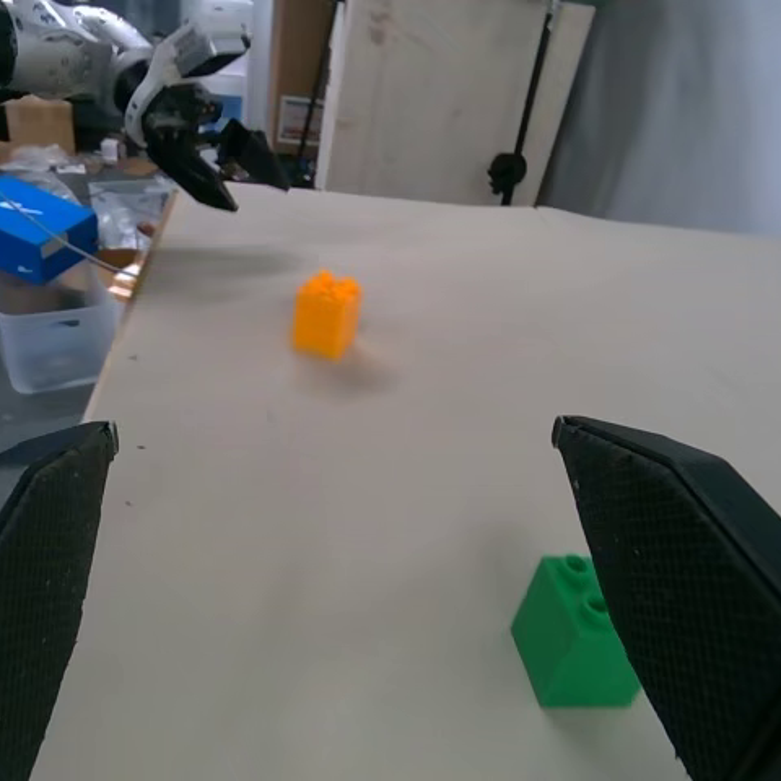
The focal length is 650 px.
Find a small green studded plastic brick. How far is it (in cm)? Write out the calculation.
Pixel: (570, 646)
Edge pixels: (539, 566), (594, 707)
Size in the image = sqrt((594 - 539)**2 + (707 - 566)**2) = 151 px
Real size ~ 4.5 cm
Distance = focal length * real size / size in the image = 650 * 4.5 / 151 = 19.4 cm
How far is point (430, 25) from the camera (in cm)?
101.1
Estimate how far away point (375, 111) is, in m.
1.06
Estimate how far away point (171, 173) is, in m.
0.46
